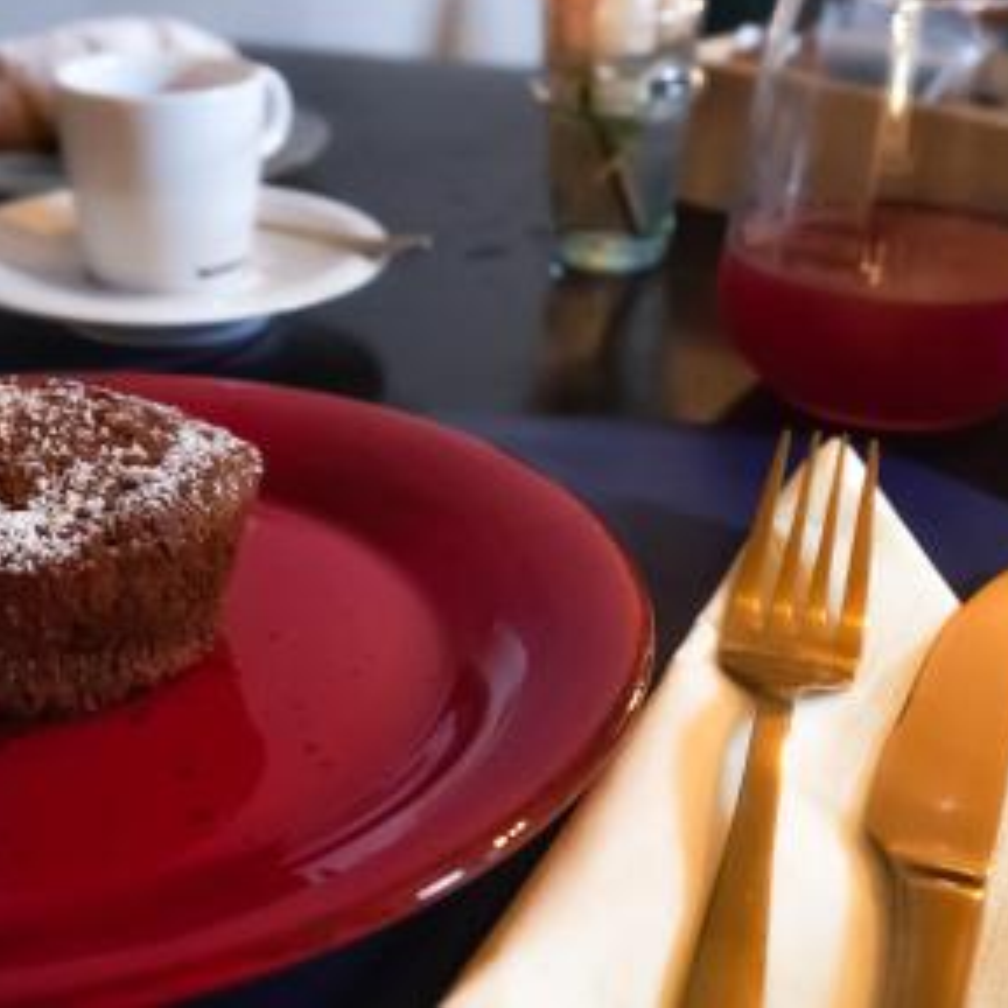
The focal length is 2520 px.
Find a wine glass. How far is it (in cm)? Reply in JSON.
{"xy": [915, 187], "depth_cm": 63.7}
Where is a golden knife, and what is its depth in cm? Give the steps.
Location: (953, 785)
Endpoints: (908, 1002), (999, 575)
Size in pixels = √((999 - 908)² + (1002 - 575)²) = 437 px
Actual size ≈ 8.3 cm
Distance from the camera = focal length × actual size / size in pixels = 2520 × 8.3 / 437 = 47.9 cm
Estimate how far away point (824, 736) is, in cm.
49.8
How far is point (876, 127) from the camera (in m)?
0.630
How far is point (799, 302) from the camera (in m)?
0.624
